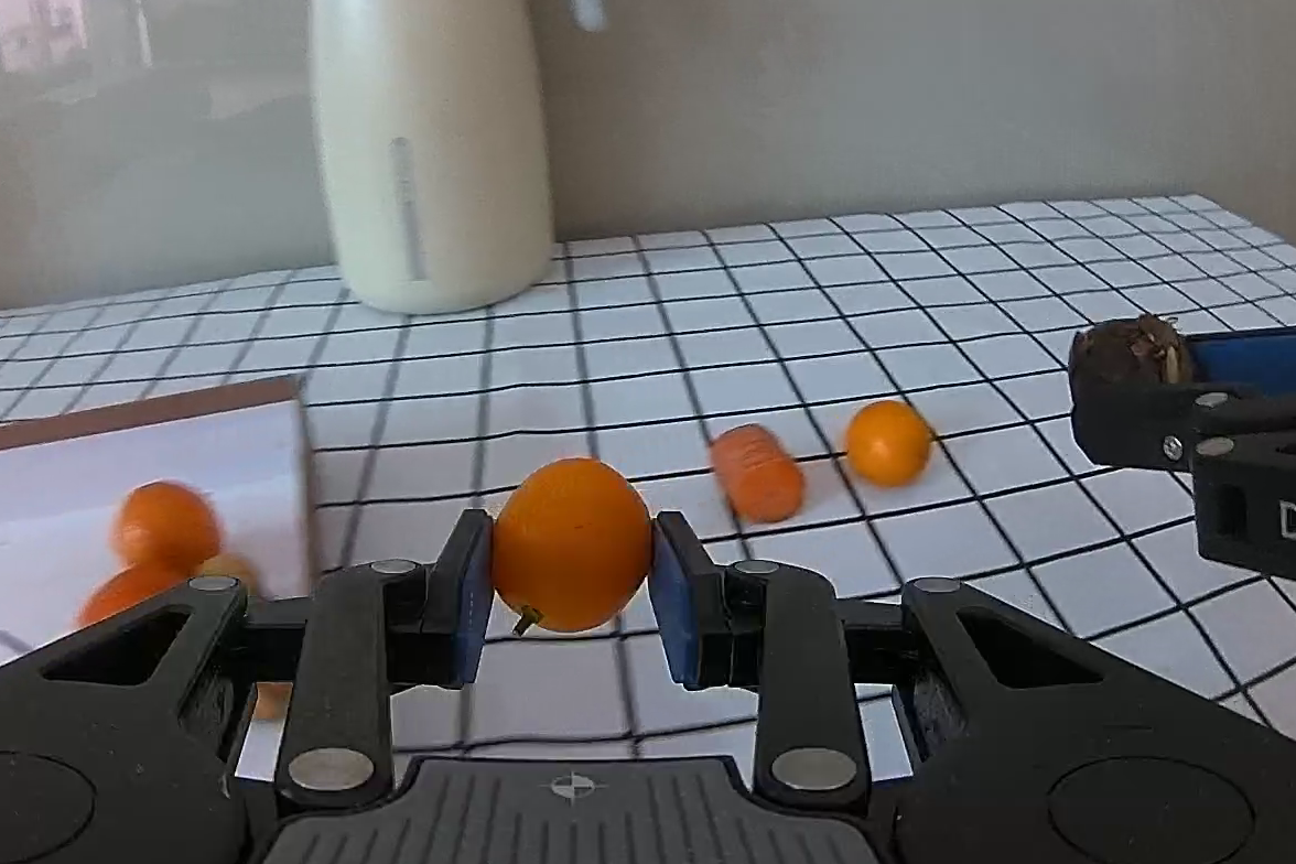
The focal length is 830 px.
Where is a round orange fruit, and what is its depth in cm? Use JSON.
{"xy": [571, 535], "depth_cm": 14.1}
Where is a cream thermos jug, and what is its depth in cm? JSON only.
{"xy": [423, 62], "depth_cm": 41.0}
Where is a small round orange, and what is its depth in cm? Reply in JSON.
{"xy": [889, 440], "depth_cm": 28.7}
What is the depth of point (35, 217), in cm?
54.3
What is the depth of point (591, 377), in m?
0.394
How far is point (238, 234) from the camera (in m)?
0.562
